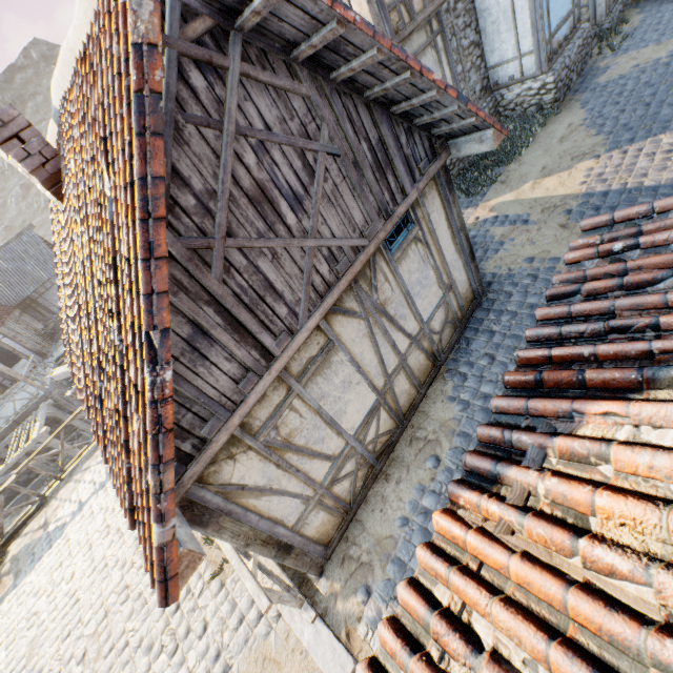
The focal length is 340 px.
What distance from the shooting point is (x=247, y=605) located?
16.9 ft

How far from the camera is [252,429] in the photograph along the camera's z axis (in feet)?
12.2

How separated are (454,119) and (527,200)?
16.8 feet

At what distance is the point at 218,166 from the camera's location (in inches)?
107

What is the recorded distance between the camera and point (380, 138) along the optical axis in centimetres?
385

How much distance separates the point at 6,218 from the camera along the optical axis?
70500mm

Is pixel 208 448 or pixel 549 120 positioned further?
pixel 549 120

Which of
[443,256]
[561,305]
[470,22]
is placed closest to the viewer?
[561,305]

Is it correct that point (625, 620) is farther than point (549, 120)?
No

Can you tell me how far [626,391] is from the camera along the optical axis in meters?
1.59

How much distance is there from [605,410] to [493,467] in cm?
58

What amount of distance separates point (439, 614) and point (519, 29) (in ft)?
43.6

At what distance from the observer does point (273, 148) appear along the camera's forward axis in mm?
3014

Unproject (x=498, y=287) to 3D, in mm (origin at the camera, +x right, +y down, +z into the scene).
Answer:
(3250, -978, 6730)

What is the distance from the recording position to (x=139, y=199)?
6.22 feet

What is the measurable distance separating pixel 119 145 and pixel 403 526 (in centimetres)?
524

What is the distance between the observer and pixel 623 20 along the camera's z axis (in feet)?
37.2

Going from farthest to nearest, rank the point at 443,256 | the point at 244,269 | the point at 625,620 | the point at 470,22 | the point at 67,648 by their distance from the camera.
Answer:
the point at 470,22 > the point at 67,648 > the point at 443,256 > the point at 244,269 > the point at 625,620

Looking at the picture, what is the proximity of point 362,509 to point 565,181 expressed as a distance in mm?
8374

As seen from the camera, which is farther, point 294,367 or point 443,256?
point 443,256

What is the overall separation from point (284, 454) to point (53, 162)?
5.26 meters

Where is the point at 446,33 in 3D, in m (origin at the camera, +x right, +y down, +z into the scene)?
(2.87, -7.91, 8.77)

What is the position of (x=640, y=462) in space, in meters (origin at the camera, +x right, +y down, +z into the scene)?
(1.23, 0.51, 1.36)
